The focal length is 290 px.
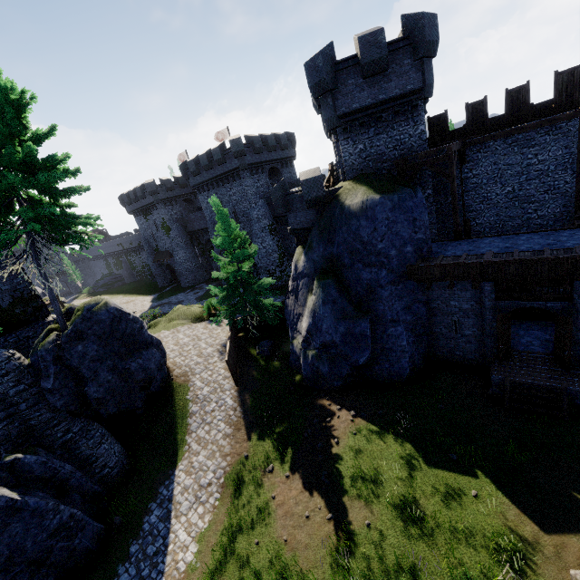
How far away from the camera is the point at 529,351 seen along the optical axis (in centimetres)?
1402

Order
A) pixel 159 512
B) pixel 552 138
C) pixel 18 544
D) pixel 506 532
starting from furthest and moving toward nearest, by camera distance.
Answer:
pixel 552 138, pixel 159 512, pixel 18 544, pixel 506 532

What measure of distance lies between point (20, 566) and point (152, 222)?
46.2 metres

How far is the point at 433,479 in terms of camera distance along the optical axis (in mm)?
10648

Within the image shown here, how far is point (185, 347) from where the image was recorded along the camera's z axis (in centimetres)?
2181

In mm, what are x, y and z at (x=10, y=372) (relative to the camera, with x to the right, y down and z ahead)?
(-12322, 3655, 12781)

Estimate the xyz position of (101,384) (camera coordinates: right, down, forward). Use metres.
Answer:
(-9.13, 4.60, 14.09)

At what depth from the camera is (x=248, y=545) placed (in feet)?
34.2

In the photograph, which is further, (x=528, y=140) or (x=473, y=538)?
(x=528, y=140)

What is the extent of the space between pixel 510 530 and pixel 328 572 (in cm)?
571

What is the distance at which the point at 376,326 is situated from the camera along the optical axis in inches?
630

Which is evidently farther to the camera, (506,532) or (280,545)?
(280,545)

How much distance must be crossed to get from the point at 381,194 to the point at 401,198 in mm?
1100

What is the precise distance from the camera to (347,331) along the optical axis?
1617cm

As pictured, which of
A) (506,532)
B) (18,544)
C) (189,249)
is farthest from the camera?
(189,249)

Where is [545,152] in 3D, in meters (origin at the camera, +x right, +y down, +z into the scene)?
(13.56, -7.30, 15.41)

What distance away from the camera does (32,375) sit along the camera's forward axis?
43.8 ft

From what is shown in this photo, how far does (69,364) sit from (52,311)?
138 ft

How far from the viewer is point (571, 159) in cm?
1496

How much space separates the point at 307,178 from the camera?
58.8 ft

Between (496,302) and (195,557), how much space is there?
639 inches

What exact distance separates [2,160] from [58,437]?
11861 mm

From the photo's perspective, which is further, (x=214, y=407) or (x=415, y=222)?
(x=214, y=407)
